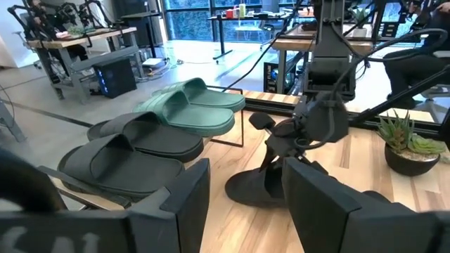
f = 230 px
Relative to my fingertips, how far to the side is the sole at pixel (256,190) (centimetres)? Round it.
5 cm to the right
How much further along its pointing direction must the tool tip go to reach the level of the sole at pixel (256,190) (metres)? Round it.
0.31 m
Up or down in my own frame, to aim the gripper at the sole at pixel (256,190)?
down
